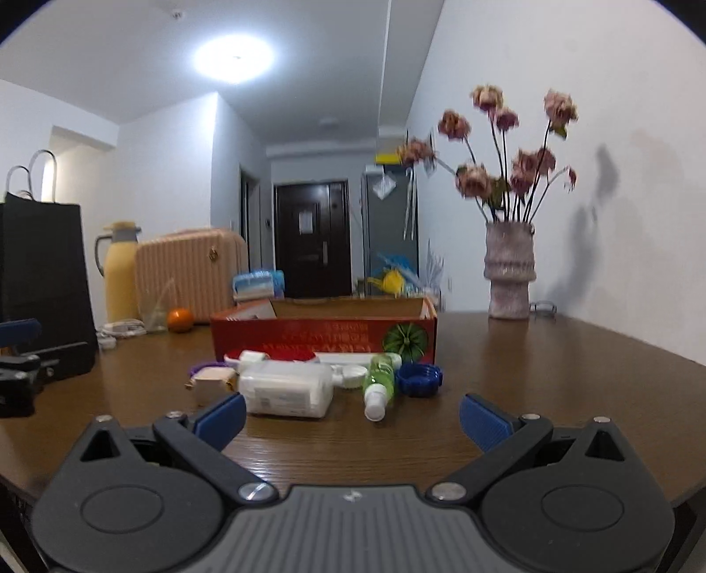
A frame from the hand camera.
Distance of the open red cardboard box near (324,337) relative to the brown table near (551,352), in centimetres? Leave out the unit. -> 35.2
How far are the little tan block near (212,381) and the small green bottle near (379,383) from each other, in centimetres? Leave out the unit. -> 17.1
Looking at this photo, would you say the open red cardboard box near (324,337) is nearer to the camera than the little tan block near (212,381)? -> No
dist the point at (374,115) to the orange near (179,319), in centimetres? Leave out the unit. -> 374.5
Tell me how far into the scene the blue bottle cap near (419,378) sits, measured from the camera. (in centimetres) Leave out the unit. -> 33.9
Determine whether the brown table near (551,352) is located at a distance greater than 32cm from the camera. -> Yes
